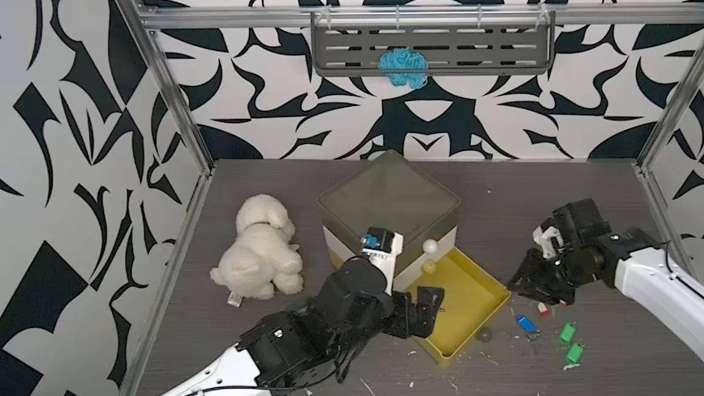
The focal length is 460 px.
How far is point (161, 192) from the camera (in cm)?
106.9
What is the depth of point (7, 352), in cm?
64.8
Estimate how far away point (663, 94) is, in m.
1.122
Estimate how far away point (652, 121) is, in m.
1.176
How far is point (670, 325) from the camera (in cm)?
53.7
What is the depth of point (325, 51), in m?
0.956
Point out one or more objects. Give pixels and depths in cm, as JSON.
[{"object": "teal yarn ball", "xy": [400, 57], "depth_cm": 92.7}, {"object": "white plush toy", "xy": [264, 252], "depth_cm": 92.4}]
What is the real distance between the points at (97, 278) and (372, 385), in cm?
53.9
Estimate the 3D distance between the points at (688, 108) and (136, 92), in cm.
124.1
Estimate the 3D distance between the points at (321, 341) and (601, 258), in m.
0.378
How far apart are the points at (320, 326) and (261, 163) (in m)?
0.824
